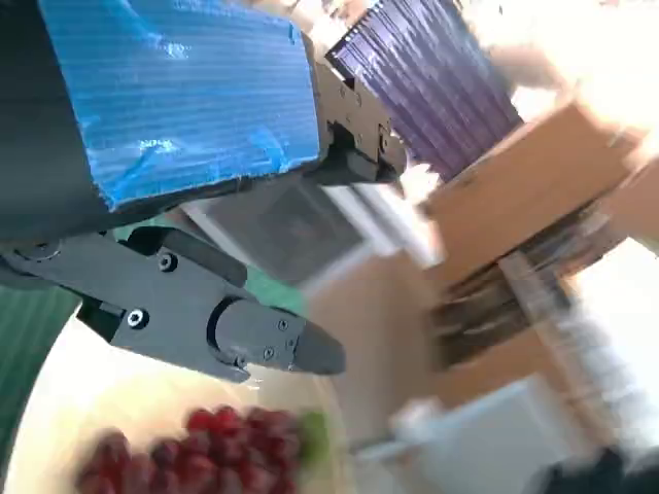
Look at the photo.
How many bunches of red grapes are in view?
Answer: There is one bunch of red grapes.
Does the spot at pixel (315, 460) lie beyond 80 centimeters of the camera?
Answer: nope
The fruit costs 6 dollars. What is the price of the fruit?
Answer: The fruit costs 6 dollars.
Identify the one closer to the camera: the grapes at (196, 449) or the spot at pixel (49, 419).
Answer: spot at pixel (49, 419)
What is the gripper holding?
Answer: Nothing
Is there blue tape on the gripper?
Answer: Yes, there is blue tape on the gripper.
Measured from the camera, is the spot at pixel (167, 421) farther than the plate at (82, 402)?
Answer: yep
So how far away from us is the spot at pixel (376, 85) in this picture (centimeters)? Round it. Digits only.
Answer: 127
